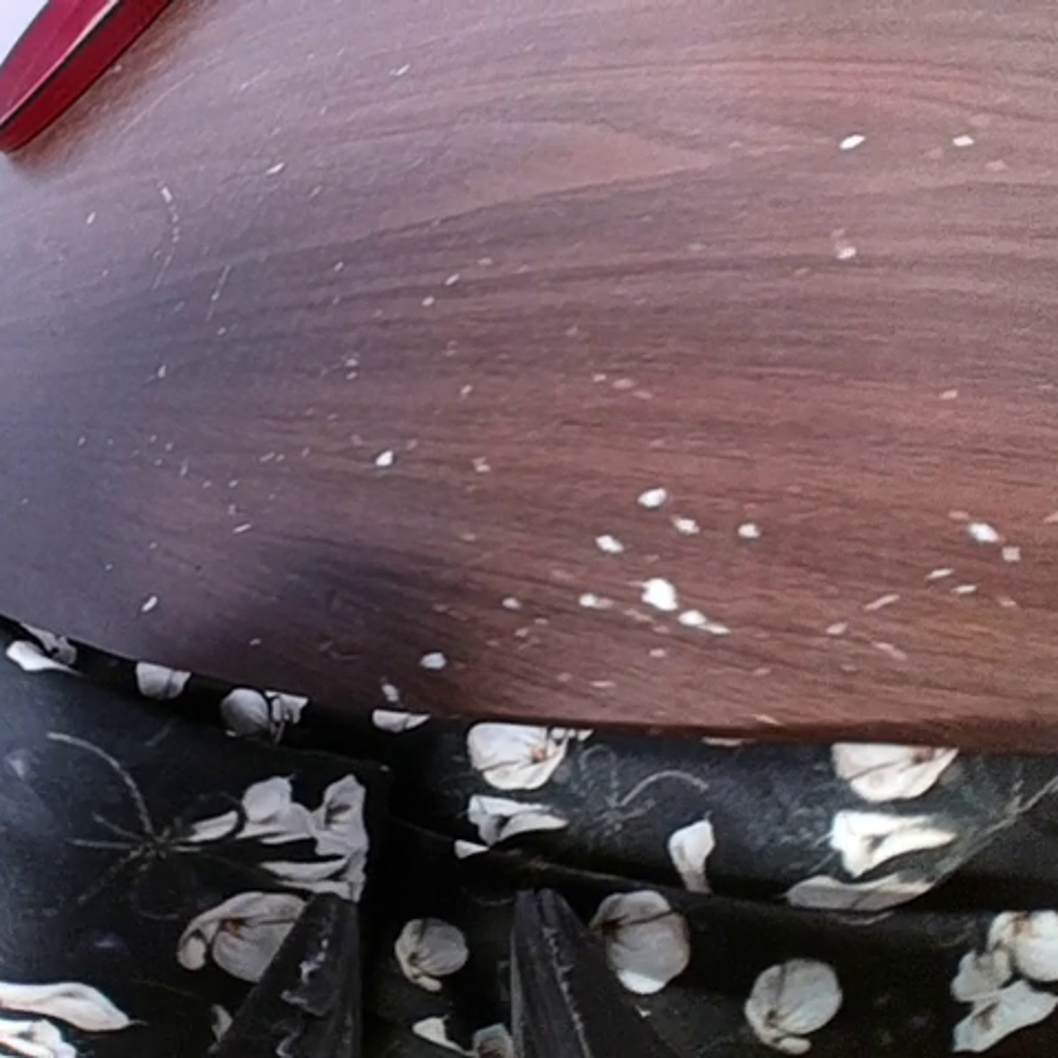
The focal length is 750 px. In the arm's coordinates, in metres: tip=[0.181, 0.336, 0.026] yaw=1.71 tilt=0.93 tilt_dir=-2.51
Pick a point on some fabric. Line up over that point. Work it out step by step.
Fabric: at (115, 832)
Going straight down, the gripper lands at: (481, 914)
Gap right in the picture ≈ -0.024 m
Gap up in the picture ≈ 0.012 m
Picture right, in the arm's axes = (cos(yaw), sin(yaw)) = (cos(1.71), sin(1.71)) = (-0.139, 0.990)
Picture up, in the arm's axes = (-sin(yaw), cos(yaw)) = (-0.990, -0.139)
Move = gap right * picture right + gap up * picture up = -0.024 * (-0.139, 0.990) + 0.012 * (-0.990, -0.139) = (-0.009, -0.025) m
Goal = tip + move = (0.181, 0.336) + (-0.009, -0.025) = (0.172, 0.311) m
Distance to move = sqrt((-0.009)^2 + (-0.025)^2) = 0.027 m
Lined up before moving (within 0.02 m)? 0.027 >= 0.02, so no
